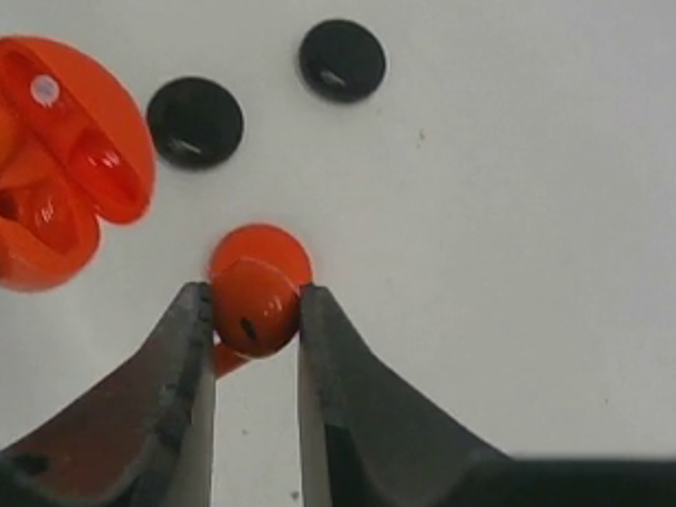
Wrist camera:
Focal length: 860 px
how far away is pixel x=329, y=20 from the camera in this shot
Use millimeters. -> 466 millimeters
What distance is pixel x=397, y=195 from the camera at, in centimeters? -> 46.2 centimeters
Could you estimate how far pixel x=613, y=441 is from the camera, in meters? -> 0.456 meters
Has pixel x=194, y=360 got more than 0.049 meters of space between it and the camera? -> Yes
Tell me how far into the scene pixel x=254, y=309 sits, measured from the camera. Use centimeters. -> 13.9 centimeters
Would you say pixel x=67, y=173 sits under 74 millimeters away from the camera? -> No
